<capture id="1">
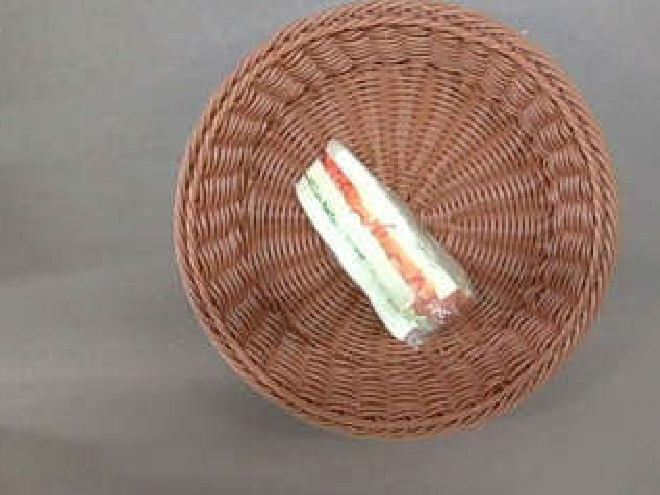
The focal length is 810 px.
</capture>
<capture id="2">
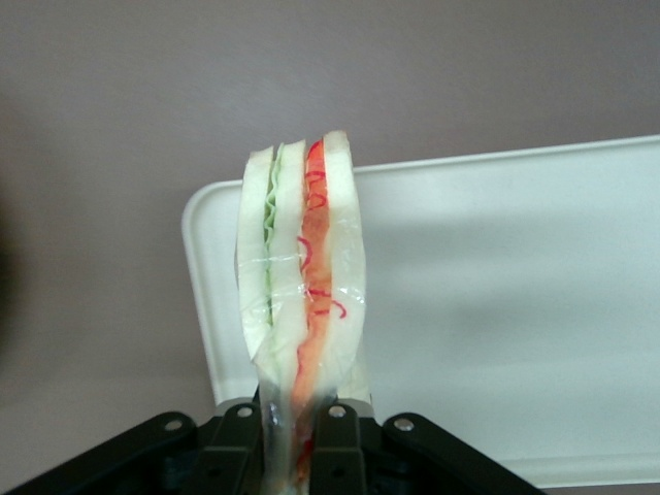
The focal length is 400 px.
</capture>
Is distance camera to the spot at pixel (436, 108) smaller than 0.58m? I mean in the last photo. Yes
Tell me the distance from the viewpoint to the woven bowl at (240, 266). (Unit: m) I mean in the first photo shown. 0.579
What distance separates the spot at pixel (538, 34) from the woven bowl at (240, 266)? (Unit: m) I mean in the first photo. 0.265
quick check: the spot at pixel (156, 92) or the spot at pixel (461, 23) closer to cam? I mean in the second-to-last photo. spot at pixel (461, 23)
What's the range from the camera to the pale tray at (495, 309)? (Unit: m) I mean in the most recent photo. 0.299
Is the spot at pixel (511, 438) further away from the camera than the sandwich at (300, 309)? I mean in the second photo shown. Yes
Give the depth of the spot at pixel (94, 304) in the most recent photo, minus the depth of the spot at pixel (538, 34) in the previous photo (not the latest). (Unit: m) -0.243
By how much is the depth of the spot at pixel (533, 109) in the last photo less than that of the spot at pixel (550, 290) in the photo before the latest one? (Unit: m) 0.287
